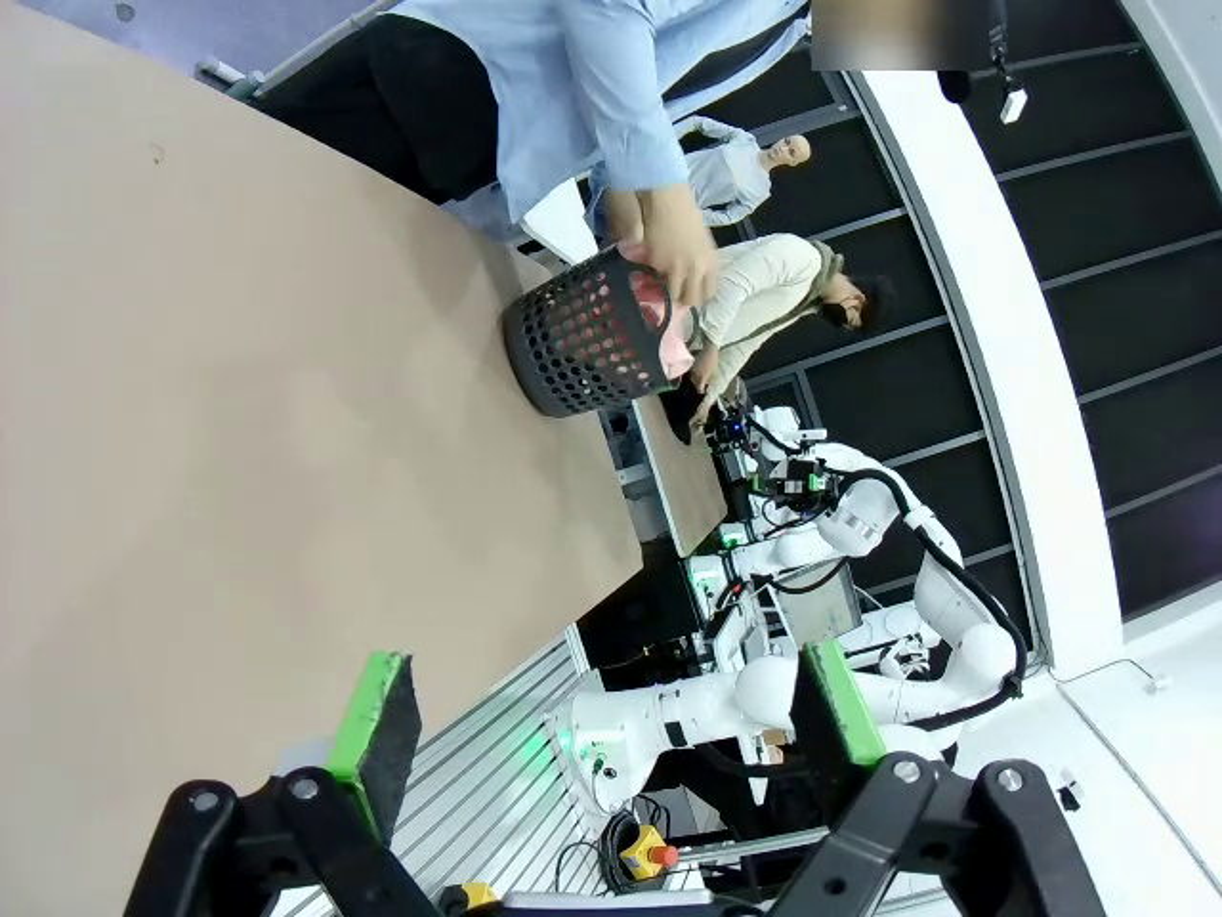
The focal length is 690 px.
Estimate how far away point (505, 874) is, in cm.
79.8
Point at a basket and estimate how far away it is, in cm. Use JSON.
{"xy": [583, 344], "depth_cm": 91.9}
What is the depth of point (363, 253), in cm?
66.6
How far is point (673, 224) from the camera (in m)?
0.836
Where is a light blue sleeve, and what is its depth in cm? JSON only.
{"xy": [608, 33], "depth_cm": 70.3}
